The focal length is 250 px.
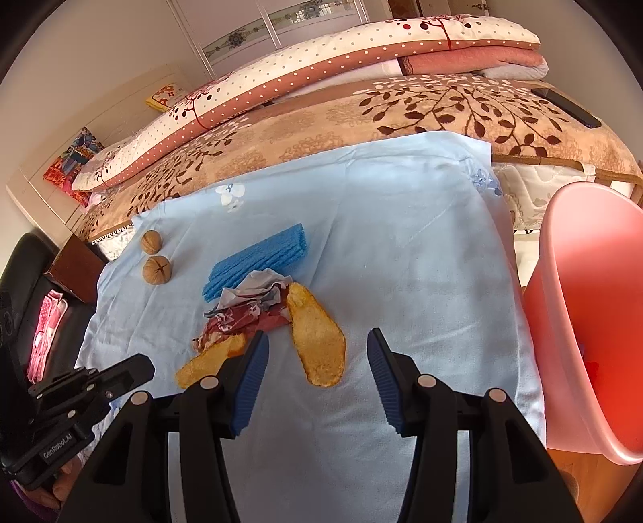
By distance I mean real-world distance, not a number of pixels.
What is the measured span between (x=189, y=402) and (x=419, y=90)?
0.456 meters

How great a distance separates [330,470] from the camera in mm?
103

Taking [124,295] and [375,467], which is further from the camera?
[124,295]

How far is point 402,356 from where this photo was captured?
0.094 m

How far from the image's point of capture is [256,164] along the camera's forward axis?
0.341m

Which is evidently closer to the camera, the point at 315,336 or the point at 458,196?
the point at 315,336

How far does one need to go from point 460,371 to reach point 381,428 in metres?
0.053

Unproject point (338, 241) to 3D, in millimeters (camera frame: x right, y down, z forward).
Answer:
(15, -26, 199)

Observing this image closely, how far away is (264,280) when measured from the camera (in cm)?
16.8

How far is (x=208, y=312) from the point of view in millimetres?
167

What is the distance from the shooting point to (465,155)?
0.640 ft

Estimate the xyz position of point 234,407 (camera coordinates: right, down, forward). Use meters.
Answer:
(-0.028, 0.044, 0.069)

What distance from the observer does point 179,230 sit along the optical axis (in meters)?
0.300

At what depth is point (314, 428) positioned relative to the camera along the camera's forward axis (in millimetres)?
121

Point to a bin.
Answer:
(594, 322)

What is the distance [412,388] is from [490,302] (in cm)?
8.9

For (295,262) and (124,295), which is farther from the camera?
(124,295)

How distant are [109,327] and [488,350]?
15.89 inches
